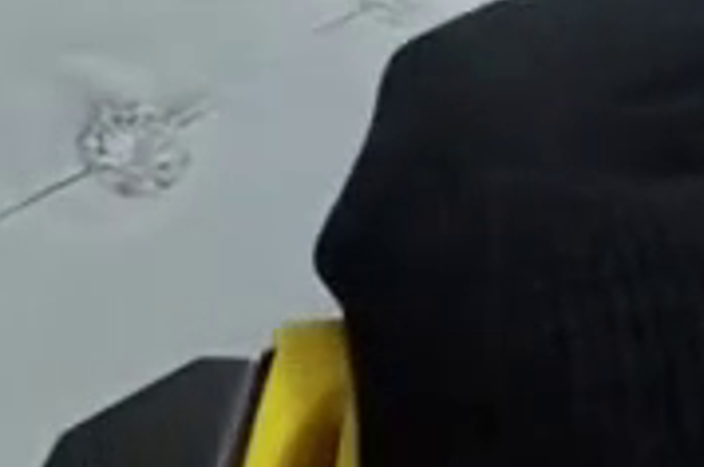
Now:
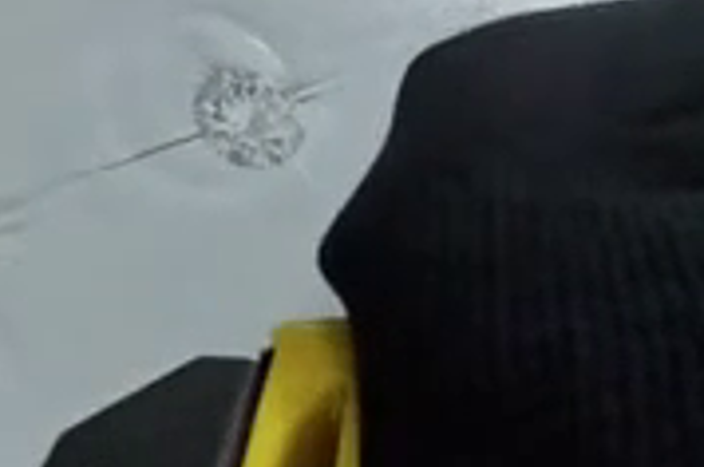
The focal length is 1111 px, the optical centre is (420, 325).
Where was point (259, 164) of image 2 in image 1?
[147, 192]
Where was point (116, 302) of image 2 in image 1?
[19, 348]
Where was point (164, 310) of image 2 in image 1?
[67, 349]
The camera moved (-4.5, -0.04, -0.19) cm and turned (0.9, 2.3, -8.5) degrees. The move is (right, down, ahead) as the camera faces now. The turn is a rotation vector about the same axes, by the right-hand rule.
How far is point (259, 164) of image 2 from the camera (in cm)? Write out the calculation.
Match in image 1: (147, 192)
Lens distortion: small
With the camera's turn undone = (147, 192) rotated by (-0.9, -2.3, 8.5) degrees = (122, 166)
Parallax in x = 122 − 259 = -137 px
Pixels from centre = 122 − 420 = -298 px
Depth = (focal length × move right − pixels from centre × move ahead) ÷ parallax = (1111 × (-4.5) − (-298) × (-0.19)) ÷ (-137) = (-4999.5 − 56.62) ÷ (-137) = -5056.12 ÷ (-137) = 36.9 cm
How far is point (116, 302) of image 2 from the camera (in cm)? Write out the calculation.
Match in image 1: (19, 348)
Lens distortion: too large to triangulate
Depth ≈ 32.4 cm
